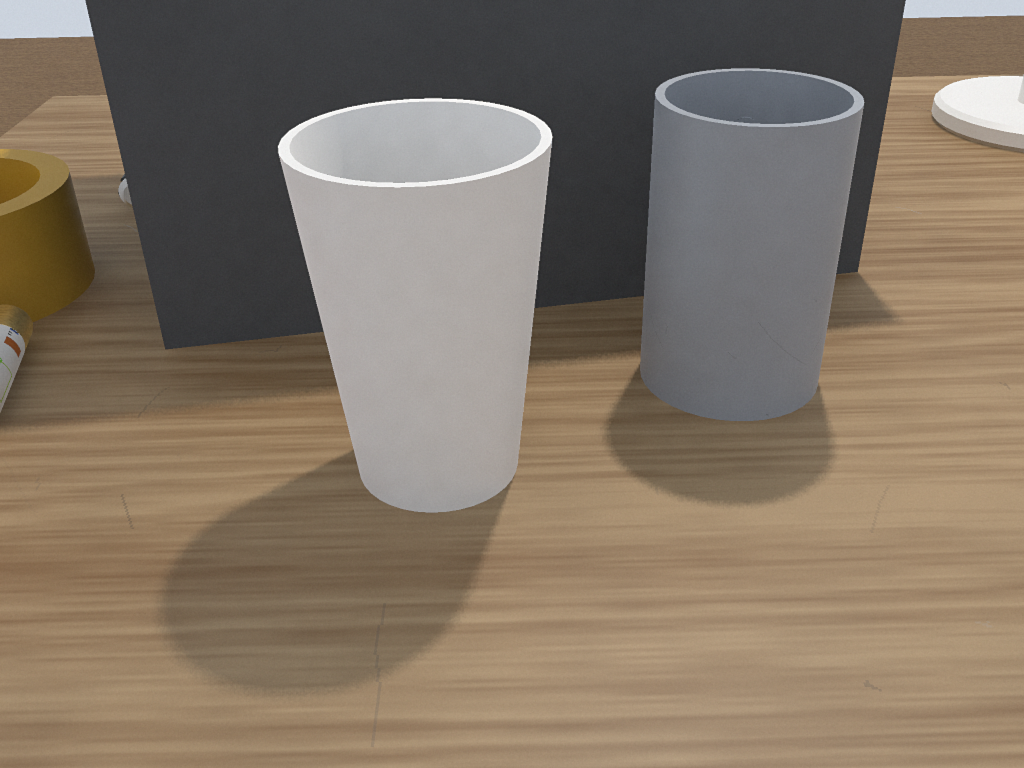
### For my depth test, please say which of the mug near (744, 237) and the cup near (425, 284) is the farther object.
the mug

### What distance is the point at (1006, 145) from the camera at?
0.585 meters

### The point at (651, 215) or the point at (982, 64), which one's closer?
the point at (651, 215)

### Guess how far the point at (318, 103) is from the lens.
0.369 meters

### The point at (790, 216) is how far from the camera?
0.316 meters

### What distance is the point at (239, 353) from the camera at?
0.403 meters

### I want to know how far the point at (689, 451) is from the camera.
0.341 meters

